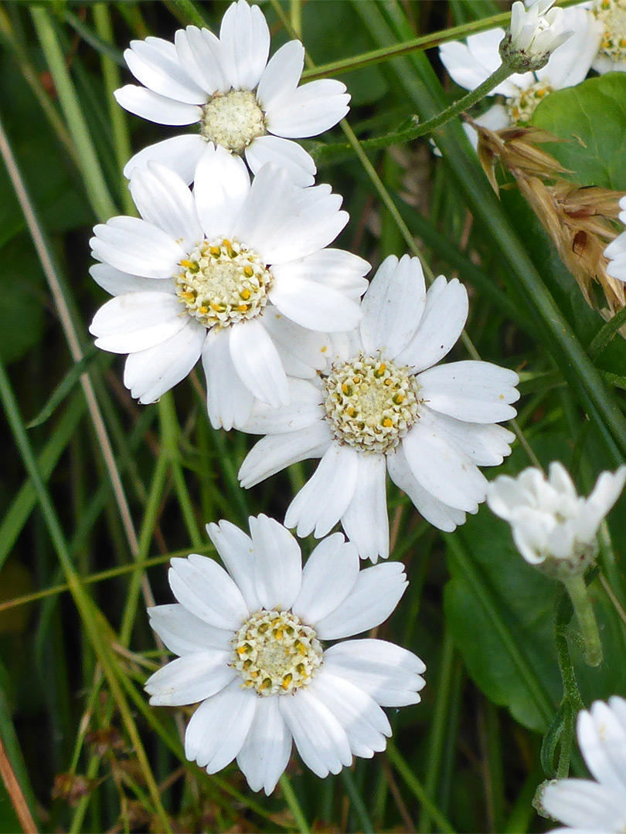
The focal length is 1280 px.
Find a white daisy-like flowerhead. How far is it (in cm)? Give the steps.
Pixel: (389, 415)
Endpoints: (309, 533), (467, 293)
Size in the image = √((467 − 309)² + (533 − 293)²) = 287 px
Real size ≈ 1.9 cm
Distance = focal length × real size / size in the image = 1280 × 1.9 / 287 = 8.5 cm
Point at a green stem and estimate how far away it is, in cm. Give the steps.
Pixel: (432, 121)
Endpoints: (319, 156), (511, 74)
Size in the image = √((511 − 319)² + (156 − 74)²) = 209 px
Real size ≈ 1.3 cm
Distance = focal length × real size / size in the image = 1280 × 1.3 / 209 = 8.0 cm
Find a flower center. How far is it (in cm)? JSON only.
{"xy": [371, 403], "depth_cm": 8.3}
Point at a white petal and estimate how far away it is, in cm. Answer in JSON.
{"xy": [288, 217], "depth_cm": 7.7}
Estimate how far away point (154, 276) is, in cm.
7.9
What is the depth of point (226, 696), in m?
0.083
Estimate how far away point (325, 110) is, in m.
0.080
